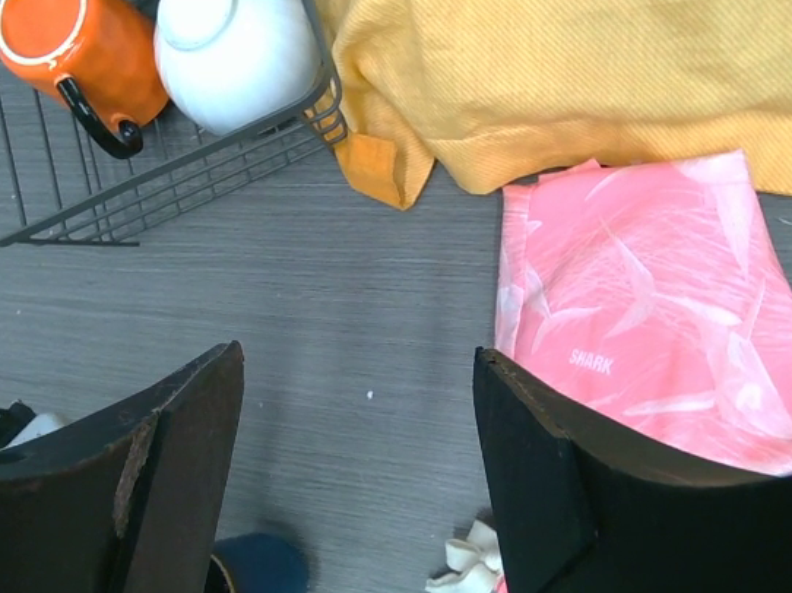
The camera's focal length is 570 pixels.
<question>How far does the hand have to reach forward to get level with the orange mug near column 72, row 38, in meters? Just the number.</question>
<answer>0.259</answer>
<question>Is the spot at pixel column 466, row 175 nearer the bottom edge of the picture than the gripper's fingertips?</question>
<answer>no</answer>
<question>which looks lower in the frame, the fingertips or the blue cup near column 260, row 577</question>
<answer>the blue cup near column 260, row 577</answer>
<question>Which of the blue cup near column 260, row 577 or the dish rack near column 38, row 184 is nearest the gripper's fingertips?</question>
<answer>blue cup</answer>
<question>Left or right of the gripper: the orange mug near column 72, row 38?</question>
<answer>left</answer>
